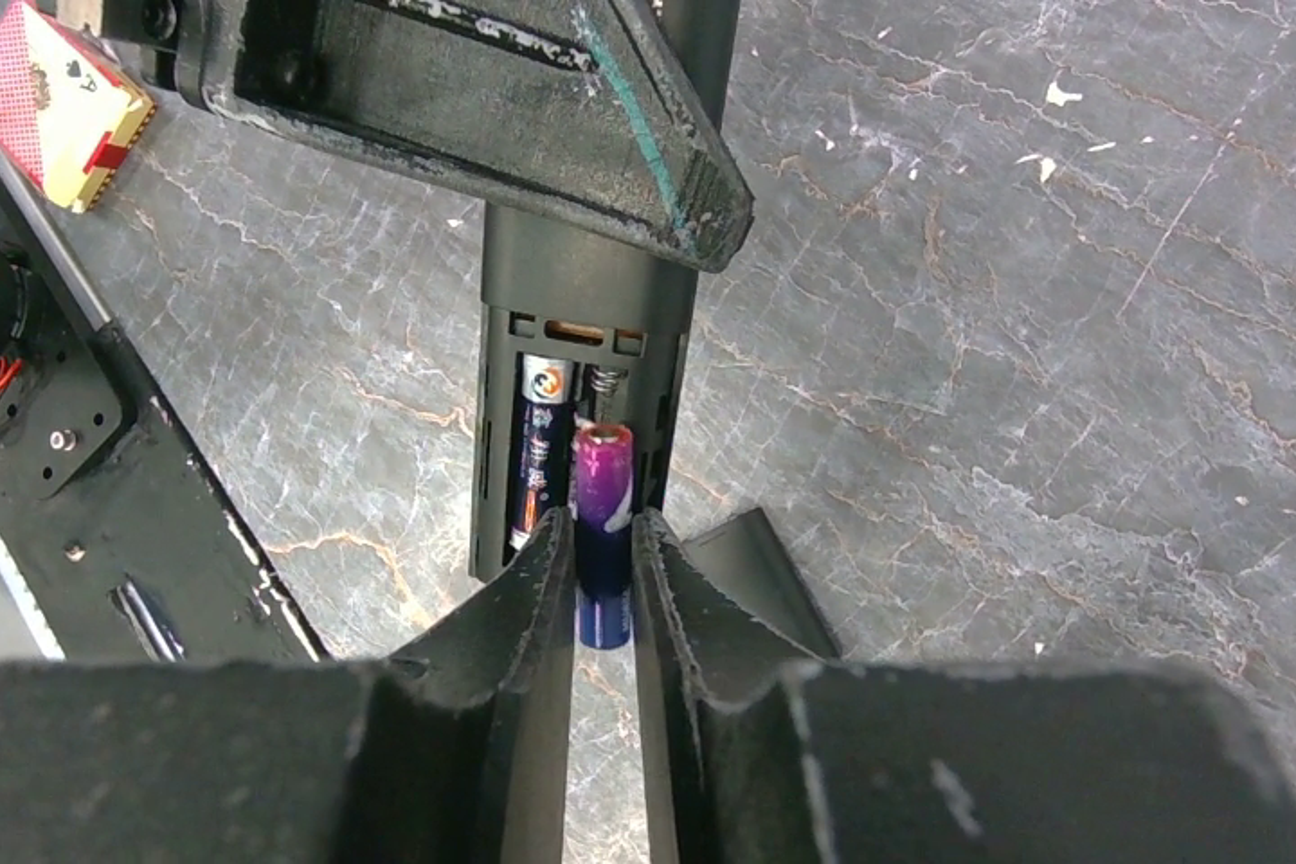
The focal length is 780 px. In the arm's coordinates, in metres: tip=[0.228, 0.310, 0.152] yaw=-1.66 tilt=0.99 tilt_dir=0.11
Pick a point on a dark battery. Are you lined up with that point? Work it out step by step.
Dark battery: pixel (539, 452)
Where the gripper would land if it went straight down: (603, 521)
Offset right in the picture ≈ -0.011 m
Offset up in the picture ≈ 0.013 m
Picture right, in the arm's axes = (cos(yaw), sin(yaw)) = (cos(-1.66), sin(-1.66)) = (-0.089, -0.996)
Picture up, in the arm's axes = (-sin(yaw), cos(yaw)) = (0.996, -0.089)
Move = offset right × picture right + offset up × picture up = -0.011 × (-0.089, -0.996) + 0.013 × (0.996, -0.089) = (0.014, 0.010) m
Target = tip + move = (0.228, 0.310) + (0.014, 0.010) = (0.242, 0.320) m
Distance to move = √(0.014² + 0.010²) = 0.017 m
Lined up (within 0.02 m)? 0.017 < 0.02, so yes
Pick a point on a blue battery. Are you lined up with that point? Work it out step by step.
Blue battery: pixel (605, 483)
Where the gripper would land if it went straight down: (603, 521)
Offset right in the picture ≈ 0.004 m
Offset up in the picture ≈ 0.007 m
Picture right, in the arm's axes = (cos(yaw), sin(yaw)) = (cos(-1.66), sin(-1.66)) = (-0.089, -0.996)
Picture up, in the arm's axes = (-sin(yaw), cos(yaw)) = (0.996, -0.089)
Move = offset right × picture right + offset up × picture up = 0.004 × (-0.089, -0.996) + 0.007 × (0.996, -0.089) = (0.007, -0.005) m
Target = tip + move = (0.228, 0.310) + (0.007, -0.005) = (0.235, 0.305) m
Distance to move = √(0.007² + (-0.005)²) = 0.009 m
Lined up (within 0.02 m)? 0.009 < 0.02, so yes
